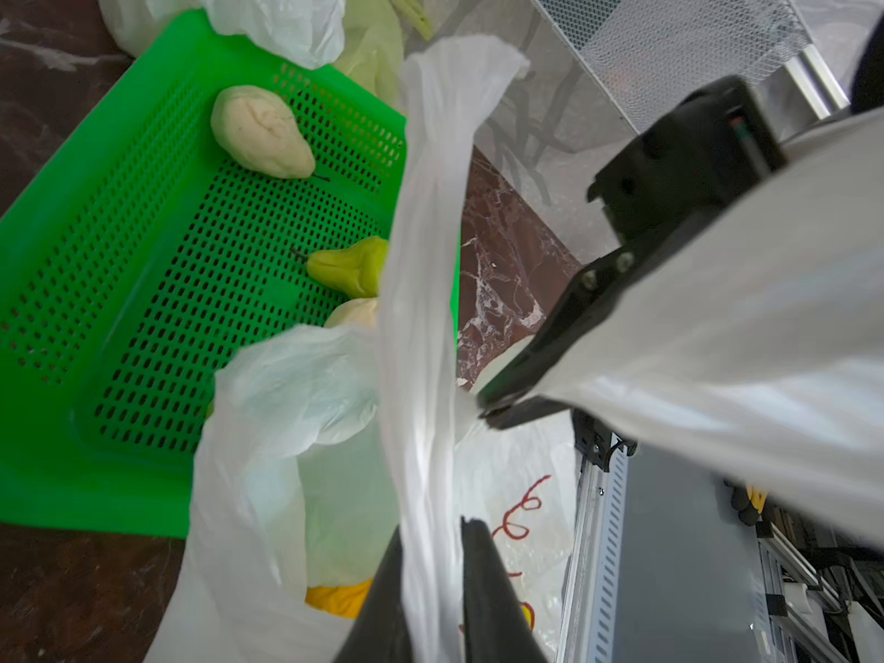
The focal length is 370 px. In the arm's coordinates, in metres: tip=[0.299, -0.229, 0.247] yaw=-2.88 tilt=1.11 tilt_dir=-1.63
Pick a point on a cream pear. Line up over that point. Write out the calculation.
Cream pear: pixel (261, 131)
Spot straight below the gripper: (262, 560)
Gap right in the image ≈ -0.087 m
Gap up in the image ≈ 0.305 m
Image right, in the arm's axes = (cos(yaw), sin(yaw)) = (cos(-2.88), sin(-2.88)) = (-0.966, -0.259)
Image up, in the arm's axes = (-sin(yaw), cos(yaw)) = (0.259, -0.966)
Move = gap right × image right + gap up × image up = -0.087 × (-0.966, -0.259) + 0.305 × (0.259, -0.966) = (0.163, -0.272) m
New position = tip + move = (0.299, -0.229) + (0.163, -0.272) = (0.462, -0.501) m
Distance to move = √(0.163² + (-0.272)²) = 0.317 m
Lined up to begin with (within 0.02 m)? 0.317 ≥ 0.02, so no
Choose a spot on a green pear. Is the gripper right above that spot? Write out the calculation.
Green pear: pixel (354, 267)
Spot straight below the gripper: (262, 560)
Gap right in the image ≈ 0.017 m
Gap up in the image ≈ 0.218 m
Image right, in the arm's axes = (cos(yaw), sin(yaw)) = (cos(-2.88), sin(-2.88)) = (-0.966, -0.259)
Image up, in the arm's axes = (-sin(yaw), cos(yaw)) = (0.259, -0.966)
Move = gap right × image right + gap up × image up = 0.017 × (-0.966, -0.259) + 0.218 × (0.259, -0.966) = (0.040, -0.215) m
New position = tip + move = (0.299, -0.229) + (0.040, -0.215) = (0.339, -0.444) m
Distance to move = √(0.040² + (-0.215)²) = 0.219 m
Lined up (within 0.02 m)? 0.219 ≥ 0.02, so no
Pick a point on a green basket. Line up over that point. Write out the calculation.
Green basket: pixel (58, 344)
Spot straight below the gripper: (262, 560)
Gap right in the image ≈ -0.144 m
Gap up in the image ≈ 0.100 m
Image right, in the arm's axes = (cos(yaw), sin(yaw)) = (cos(-2.88), sin(-2.88)) = (-0.966, -0.259)
Image up, in the arm's axes = (-sin(yaw), cos(yaw)) = (0.259, -0.966)
Move = gap right × image right + gap up × image up = -0.144 × (-0.966, -0.259) + 0.100 × (0.259, -0.966) = (0.165, -0.059) m
New position = tip + move = (0.299, -0.229) + (0.165, -0.059) = (0.464, -0.288) m
Distance to move = √(0.165² + (-0.059)²) = 0.175 m
Lined up to begin with (within 0.02 m)? 0.175 ≥ 0.02, so no
